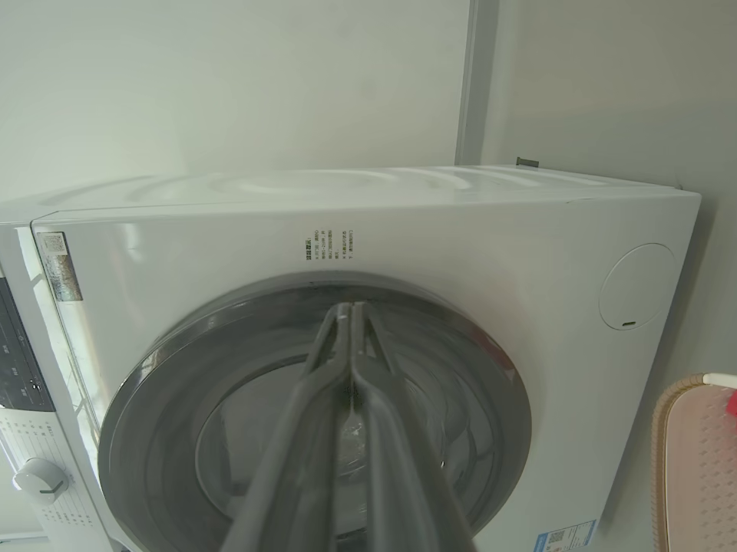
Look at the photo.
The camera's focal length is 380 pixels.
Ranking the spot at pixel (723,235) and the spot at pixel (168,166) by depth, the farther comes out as the spot at pixel (168,166).
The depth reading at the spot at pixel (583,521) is 62 centimeters.
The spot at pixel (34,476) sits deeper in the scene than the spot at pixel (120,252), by 8 centimeters.
